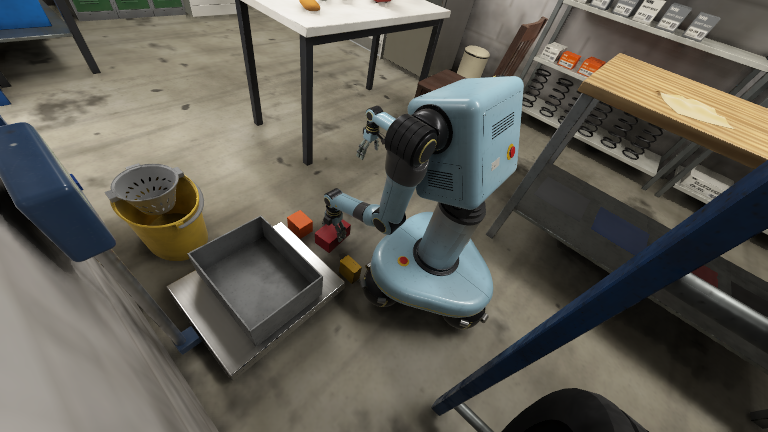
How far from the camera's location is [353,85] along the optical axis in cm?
272.5

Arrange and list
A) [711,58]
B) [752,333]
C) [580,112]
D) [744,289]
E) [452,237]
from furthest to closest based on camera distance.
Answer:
[711,58] → [744,289] → [580,112] → [452,237] → [752,333]

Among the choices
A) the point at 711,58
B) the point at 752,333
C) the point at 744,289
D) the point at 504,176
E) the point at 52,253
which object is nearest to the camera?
the point at 752,333

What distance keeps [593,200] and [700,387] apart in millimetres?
959

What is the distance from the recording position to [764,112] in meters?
1.217

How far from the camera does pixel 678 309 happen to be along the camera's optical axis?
126.8 cm

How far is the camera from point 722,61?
208.1 cm

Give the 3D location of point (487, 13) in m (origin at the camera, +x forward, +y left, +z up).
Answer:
(2.887, -1.007, 1.970)

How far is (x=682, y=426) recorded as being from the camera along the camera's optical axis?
119.9 cm

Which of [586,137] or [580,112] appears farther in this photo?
[586,137]

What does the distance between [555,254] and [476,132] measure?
1353mm

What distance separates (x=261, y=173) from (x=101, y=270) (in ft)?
3.109

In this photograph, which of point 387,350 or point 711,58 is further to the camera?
point 711,58

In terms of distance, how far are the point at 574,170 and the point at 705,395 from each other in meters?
1.602

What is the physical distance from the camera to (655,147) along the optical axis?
253.5cm

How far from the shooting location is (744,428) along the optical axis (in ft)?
4.064

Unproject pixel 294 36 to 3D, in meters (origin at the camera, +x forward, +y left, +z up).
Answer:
(3.272, 0.987, 1.979)

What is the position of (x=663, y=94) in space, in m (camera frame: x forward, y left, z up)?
(1.117, -1.052, 0.457)

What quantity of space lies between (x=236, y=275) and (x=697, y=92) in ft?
6.737

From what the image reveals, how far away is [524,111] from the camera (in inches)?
106.37

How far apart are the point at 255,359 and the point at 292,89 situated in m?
2.140

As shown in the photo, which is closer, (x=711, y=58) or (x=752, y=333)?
(x=752, y=333)

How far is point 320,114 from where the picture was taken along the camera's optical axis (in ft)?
7.518
